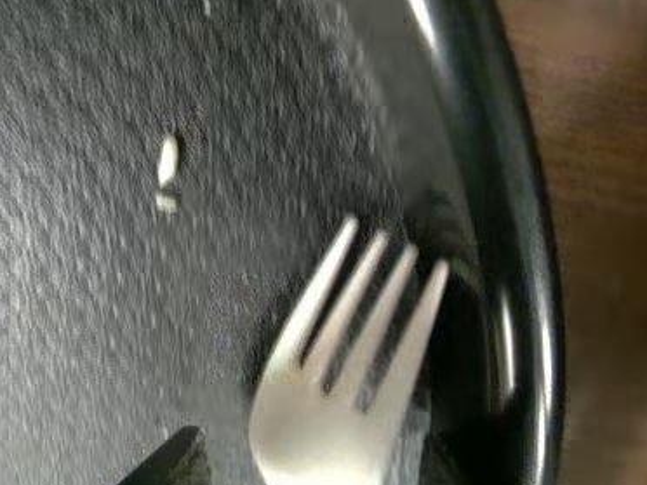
Along the camera's viewing axis, the spot at pixel (x=39, y=209) is 90 millimetres out.
The white plastic fork at (x=329, y=409) sits 92 millimetres from the camera.
From the lens, the spot at pixel (x=395, y=160) is about 81 millimetres away.
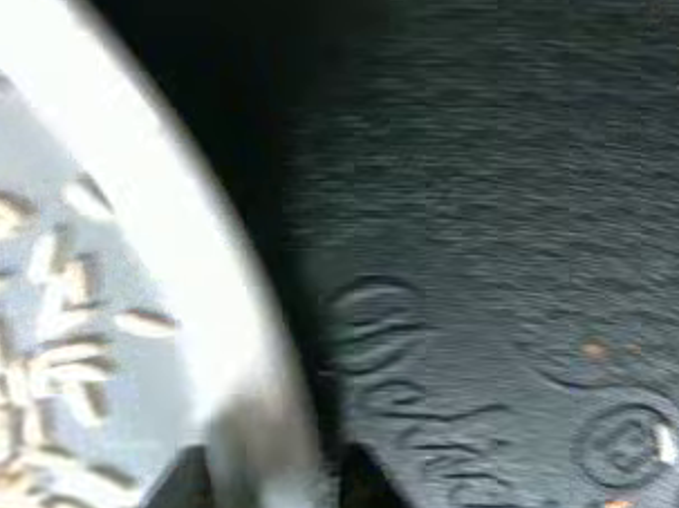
Along the camera's viewing axis, the spot at pixel (x=494, y=124) is 91 millimetres out.
The spot at pixel (x=420, y=412) sits 101 millimetres from the camera.
From the lens, the spot at pixel (x=662, y=455) is about 107 millimetres away.
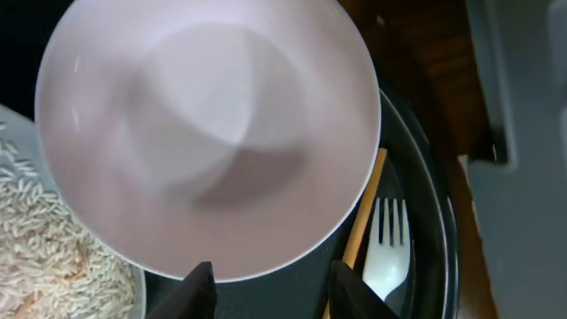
Along the camera's viewing axis, the white bowl at (x=206, y=128) is 162 millimetres out.
The spot at pixel (x=531, y=311) sits 192 millimetres from the camera.
From the lens, the spot at pixel (x=336, y=17) is about 119 millimetres away.
